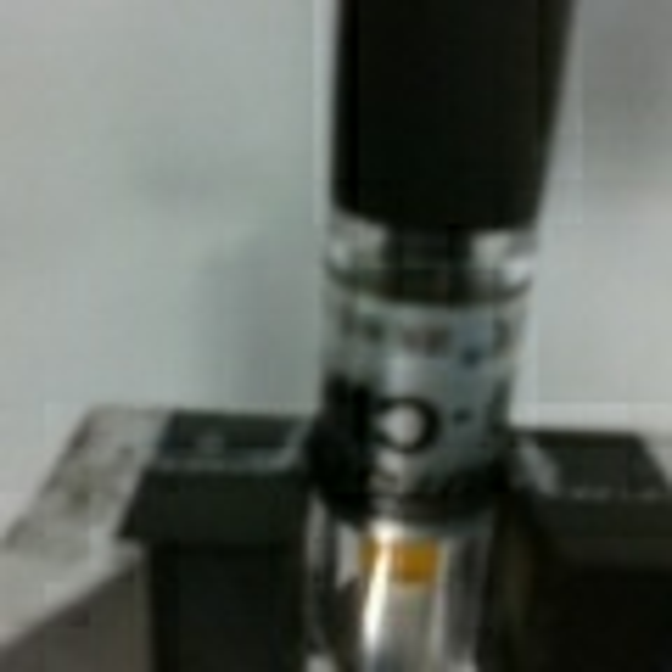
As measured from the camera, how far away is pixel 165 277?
125mm

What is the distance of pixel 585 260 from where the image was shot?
12.2cm

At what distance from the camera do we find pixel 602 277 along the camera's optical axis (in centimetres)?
12.3

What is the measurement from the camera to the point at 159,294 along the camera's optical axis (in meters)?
0.126

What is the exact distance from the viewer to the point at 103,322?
0.416 feet

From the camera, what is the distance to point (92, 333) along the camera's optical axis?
0.417 ft

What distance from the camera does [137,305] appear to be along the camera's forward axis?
0.126 metres

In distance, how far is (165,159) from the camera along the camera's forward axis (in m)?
0.119

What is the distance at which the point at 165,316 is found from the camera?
0.127m

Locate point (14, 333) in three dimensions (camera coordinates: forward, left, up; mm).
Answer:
(125, 51, 4)
